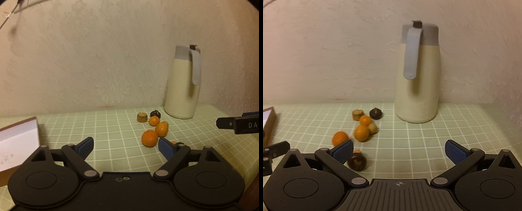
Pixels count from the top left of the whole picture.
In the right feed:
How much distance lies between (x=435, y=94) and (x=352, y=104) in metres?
0.286

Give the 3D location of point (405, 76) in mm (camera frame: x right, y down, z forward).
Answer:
(26, -60, 286)

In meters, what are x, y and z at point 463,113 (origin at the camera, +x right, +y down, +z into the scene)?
(0.239, 0.026, 0.431)

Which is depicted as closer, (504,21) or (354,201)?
(354,201)

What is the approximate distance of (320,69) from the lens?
457 mm

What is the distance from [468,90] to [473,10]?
30.6 cm

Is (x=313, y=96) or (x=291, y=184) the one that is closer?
(x=291, y=184)

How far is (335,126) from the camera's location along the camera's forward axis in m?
0.378

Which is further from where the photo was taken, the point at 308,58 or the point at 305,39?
the point at 308,58

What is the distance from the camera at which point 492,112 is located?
42.8 cm

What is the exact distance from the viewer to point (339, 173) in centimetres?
6.3

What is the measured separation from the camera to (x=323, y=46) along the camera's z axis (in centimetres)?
41.8

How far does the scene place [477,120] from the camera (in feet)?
1.289

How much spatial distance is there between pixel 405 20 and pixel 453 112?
13.23 inches

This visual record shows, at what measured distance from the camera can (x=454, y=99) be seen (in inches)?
19.91

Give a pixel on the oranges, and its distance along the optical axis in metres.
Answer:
(361, 133), 0.314 metres

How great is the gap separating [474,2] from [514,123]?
0.658 meters

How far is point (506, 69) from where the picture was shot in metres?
0.429
